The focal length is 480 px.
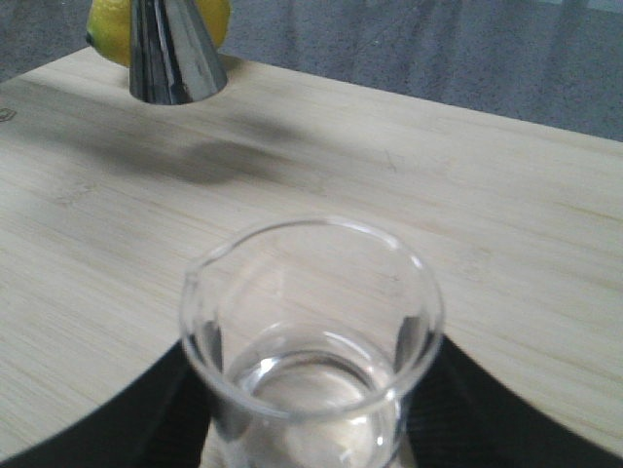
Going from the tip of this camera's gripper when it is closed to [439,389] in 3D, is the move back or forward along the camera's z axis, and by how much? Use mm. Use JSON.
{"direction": "back", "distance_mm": 28}

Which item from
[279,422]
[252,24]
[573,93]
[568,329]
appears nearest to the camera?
[279,422]

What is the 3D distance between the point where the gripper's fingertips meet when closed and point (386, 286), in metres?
0.042

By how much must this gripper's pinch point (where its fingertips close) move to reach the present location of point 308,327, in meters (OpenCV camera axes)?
(-0.003, 0.000, 0.029)

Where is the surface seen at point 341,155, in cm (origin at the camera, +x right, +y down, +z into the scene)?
(1.3, -3.4, 24.1)

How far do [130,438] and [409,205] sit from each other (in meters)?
0.160

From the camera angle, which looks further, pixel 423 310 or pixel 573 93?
pixel 573 93

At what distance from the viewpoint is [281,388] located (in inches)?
5.24

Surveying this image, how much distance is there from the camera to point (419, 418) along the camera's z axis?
0.102m

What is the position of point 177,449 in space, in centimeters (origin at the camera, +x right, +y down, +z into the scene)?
(-2.4, 3.9, 8.3)

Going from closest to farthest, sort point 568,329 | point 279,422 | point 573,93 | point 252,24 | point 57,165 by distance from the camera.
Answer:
point 279,422
point 568,329
point 57,165
point 573,93
point 252,24

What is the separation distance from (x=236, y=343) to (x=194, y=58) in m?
0.119

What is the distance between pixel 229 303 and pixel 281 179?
0.101m

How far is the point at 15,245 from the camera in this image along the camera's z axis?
18.5cm

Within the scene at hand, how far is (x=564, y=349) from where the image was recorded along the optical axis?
15.1 cm

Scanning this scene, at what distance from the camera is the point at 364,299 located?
0.490ft

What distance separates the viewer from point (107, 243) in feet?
0.615

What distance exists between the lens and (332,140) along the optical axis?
253 millimetres

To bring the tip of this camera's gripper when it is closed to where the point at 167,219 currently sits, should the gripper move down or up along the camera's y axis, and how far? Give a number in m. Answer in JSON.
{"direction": "up", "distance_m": 0.033}

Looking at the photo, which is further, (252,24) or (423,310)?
(252,24)

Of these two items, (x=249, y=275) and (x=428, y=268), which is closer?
(x=249, y=275)

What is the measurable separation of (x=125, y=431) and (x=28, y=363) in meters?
0.095

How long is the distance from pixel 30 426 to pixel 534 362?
145 mm

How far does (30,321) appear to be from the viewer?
0.516 feet

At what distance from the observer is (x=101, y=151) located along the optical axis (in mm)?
239

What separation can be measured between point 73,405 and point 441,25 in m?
0.443

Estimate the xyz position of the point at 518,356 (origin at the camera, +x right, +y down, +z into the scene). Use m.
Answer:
(0.063, 0.041, 0.148)
